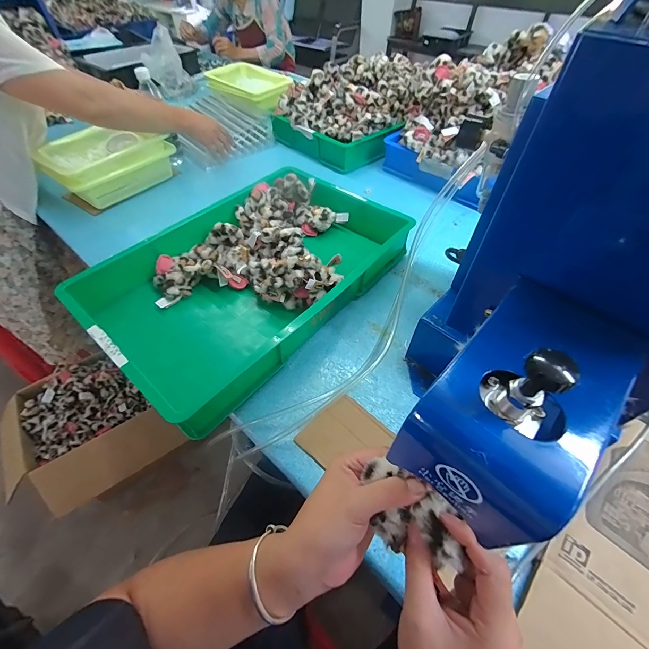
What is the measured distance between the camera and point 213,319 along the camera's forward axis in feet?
1.976

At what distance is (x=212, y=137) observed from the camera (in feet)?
2.983

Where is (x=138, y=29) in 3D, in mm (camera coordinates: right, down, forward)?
(-1102, -1752, 1907)

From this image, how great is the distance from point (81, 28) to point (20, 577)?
258.6cm

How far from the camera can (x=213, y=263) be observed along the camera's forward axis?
602 mm

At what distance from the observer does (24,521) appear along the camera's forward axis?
1027mm

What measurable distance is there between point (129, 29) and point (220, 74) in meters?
1.203

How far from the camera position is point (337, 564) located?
0.252 meters

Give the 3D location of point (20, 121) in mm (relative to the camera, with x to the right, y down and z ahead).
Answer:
(-676, -452, 715)

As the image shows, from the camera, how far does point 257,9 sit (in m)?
1.741

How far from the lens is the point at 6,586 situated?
1003mm

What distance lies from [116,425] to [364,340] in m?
0.799

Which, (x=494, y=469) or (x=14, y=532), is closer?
(x=494, y=469)

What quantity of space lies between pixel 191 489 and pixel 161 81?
1.603 meters

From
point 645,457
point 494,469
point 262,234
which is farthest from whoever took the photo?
point 262,234

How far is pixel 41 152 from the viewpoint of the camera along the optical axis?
783 mm

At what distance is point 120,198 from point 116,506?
100.9cm

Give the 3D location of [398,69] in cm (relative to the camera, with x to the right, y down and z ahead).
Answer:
(22.2, -76.3, 96.2)

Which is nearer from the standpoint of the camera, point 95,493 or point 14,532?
point 95,493

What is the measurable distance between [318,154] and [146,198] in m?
0.509

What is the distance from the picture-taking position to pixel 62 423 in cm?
91.7

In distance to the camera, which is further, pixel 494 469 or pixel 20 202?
pixel 20 202

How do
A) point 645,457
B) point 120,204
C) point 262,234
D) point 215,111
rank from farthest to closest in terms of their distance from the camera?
point 215,111 > point 120,204 > point 262,234 > point 645,457
